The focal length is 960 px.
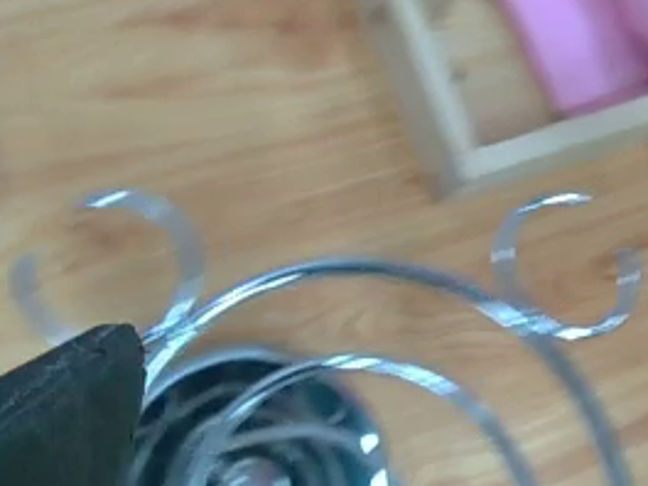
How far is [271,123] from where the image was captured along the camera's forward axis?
537 mm

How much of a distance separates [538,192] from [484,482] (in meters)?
0.17

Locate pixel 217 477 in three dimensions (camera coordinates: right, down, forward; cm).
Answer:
(-5.0, 11.1, 46.4)

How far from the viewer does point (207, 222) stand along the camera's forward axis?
51.7 centimetres

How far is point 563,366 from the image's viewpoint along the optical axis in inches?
20.90

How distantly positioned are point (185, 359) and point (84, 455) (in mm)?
367

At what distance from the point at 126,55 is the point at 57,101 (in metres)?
0.04

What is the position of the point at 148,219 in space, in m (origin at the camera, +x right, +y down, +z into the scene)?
(-0.090, -0.012, 0.512)

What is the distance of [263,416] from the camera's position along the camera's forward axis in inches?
18.78

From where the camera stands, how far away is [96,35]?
531 mm

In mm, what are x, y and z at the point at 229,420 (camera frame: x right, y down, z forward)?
(-45, 86, 473)

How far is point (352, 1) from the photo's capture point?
0.56 metres

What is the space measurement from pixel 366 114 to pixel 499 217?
0.10 metres

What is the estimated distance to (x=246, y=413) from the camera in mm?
475

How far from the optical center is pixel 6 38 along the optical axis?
1.712 ft

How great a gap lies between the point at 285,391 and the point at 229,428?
0.03 metres

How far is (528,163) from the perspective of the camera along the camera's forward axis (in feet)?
1.68

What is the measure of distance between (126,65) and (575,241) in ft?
0.89
